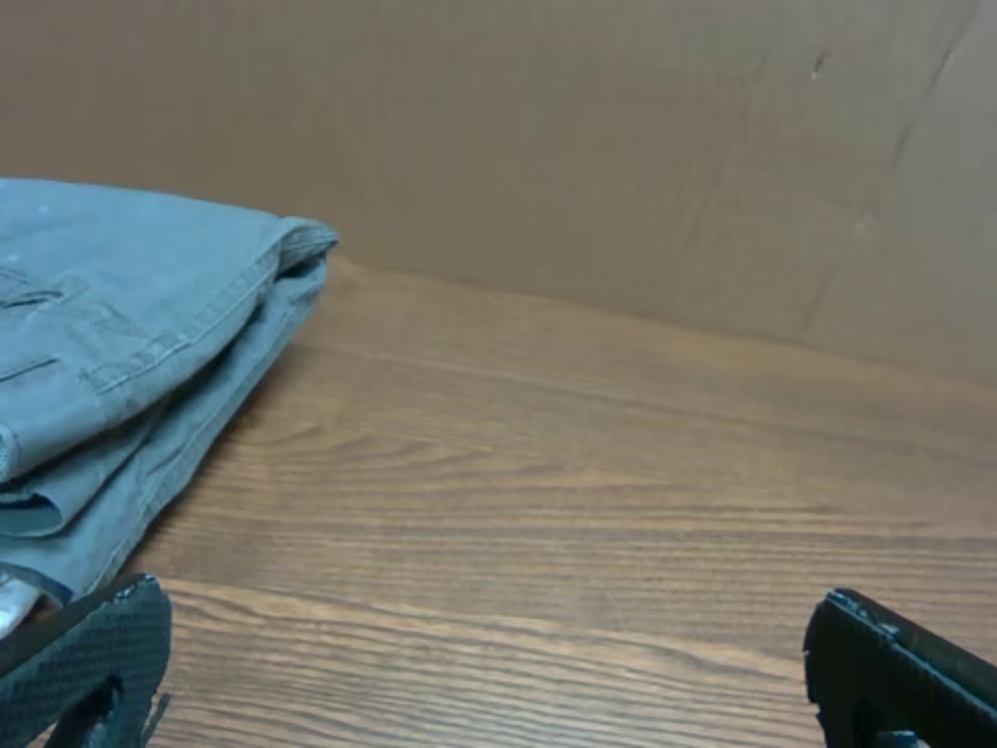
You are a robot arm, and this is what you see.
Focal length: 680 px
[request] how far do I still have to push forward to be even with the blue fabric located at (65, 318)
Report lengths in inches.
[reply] 7.4 in
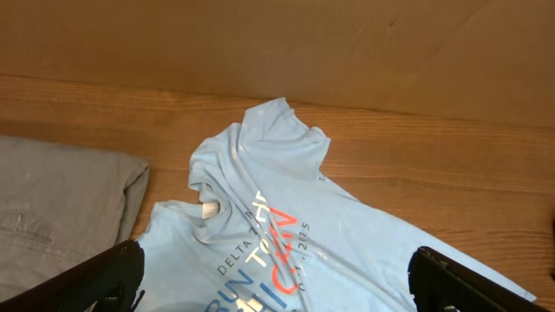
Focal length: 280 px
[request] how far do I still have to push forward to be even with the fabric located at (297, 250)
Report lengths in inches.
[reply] 11.8 in
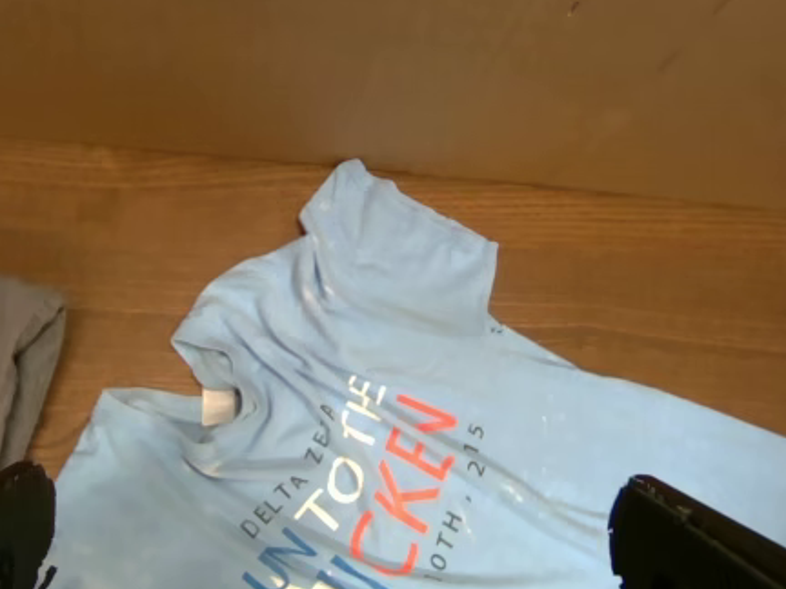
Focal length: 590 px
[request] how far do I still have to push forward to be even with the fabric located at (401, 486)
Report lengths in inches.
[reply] 11.8 in
